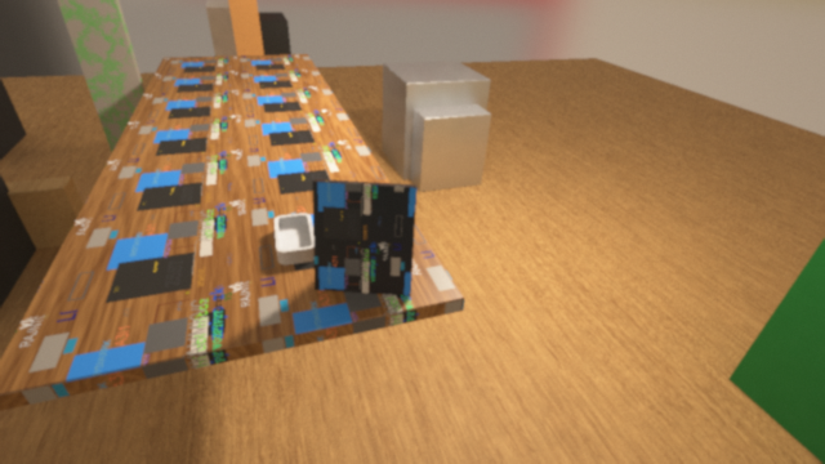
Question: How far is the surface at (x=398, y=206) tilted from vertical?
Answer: roughly 15°

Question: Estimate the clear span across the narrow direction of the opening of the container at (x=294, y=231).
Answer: roughly 6 cm

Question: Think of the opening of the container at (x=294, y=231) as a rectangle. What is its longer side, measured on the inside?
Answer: roughly 11 cm

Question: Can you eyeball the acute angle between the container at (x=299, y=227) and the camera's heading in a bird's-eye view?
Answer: roughly 18°

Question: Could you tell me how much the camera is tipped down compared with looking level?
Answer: roughly 33°

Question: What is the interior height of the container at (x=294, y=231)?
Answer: roughly 2 cm

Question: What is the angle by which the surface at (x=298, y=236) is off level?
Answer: roughly 0°

